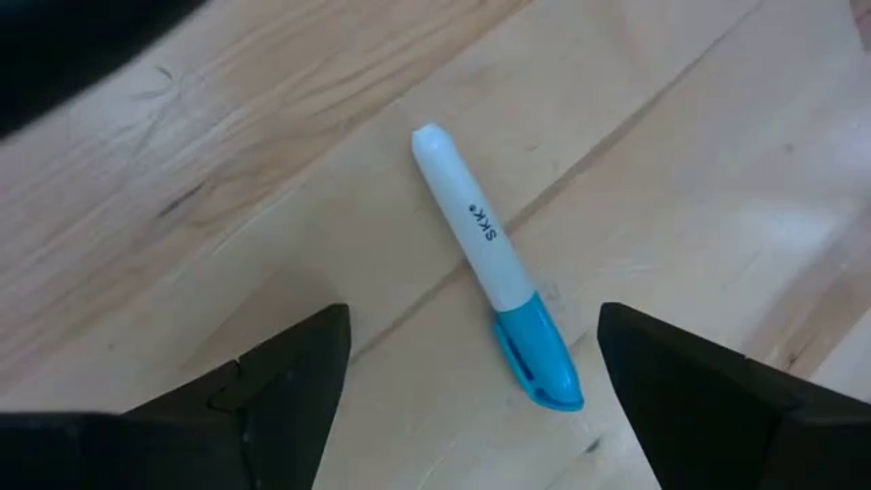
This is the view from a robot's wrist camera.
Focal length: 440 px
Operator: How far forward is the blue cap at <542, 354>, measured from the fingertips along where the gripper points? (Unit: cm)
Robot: 0.6 cm.
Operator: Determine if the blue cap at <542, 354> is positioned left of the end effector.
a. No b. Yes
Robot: a. No
